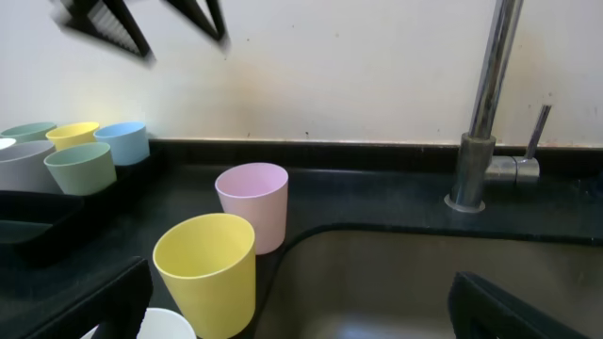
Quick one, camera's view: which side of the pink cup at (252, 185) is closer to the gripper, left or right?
Right
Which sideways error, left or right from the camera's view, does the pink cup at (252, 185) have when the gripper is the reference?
Left
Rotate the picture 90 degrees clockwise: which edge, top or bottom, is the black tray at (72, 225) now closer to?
Top
